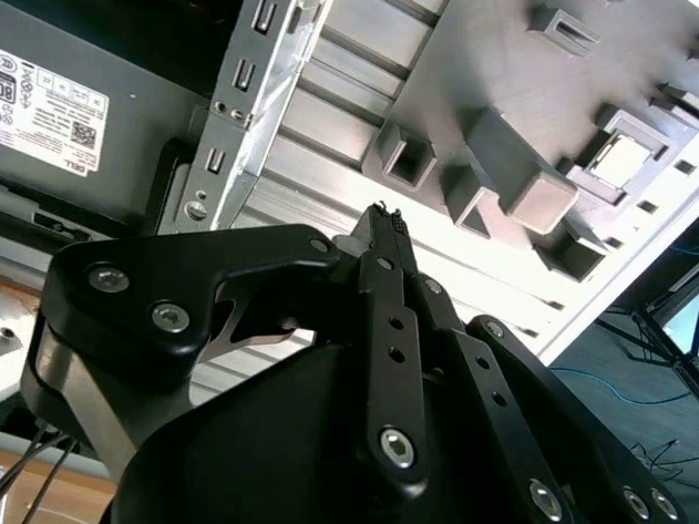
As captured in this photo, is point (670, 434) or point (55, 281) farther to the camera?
point (670, 434)

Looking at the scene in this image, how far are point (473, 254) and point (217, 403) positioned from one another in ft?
1.193

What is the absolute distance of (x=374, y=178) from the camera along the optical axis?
36.3cm

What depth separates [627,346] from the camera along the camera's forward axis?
5.107 feet

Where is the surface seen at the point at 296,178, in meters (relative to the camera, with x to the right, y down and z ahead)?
(-0.045, -0.070, 0.370)

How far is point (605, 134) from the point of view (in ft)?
1.091

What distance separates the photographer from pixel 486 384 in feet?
0.284

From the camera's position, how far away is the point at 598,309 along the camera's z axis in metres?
0.433

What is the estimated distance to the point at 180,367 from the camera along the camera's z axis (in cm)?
7.1

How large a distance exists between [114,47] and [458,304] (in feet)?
1.152

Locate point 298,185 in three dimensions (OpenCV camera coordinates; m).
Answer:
(-0.044, -0.065, 0.374)

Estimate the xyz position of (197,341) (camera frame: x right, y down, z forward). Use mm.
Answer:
(-25, 13, 72)

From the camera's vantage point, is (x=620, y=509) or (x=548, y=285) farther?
(x=548, y=285)

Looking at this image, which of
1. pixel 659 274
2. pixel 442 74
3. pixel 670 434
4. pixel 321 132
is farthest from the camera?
pixel 670 434

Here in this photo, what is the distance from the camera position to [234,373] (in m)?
0.497

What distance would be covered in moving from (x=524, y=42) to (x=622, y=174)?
0.420 feet

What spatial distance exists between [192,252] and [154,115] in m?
0.126

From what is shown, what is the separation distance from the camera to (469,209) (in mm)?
332

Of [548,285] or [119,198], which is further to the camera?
[548,285]

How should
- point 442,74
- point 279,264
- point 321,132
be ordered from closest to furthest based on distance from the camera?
point 279,264 < point 442,74 < point 321,132

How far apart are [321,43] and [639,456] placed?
2.271 m

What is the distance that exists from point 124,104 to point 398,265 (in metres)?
0.143

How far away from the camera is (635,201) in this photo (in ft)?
1.197
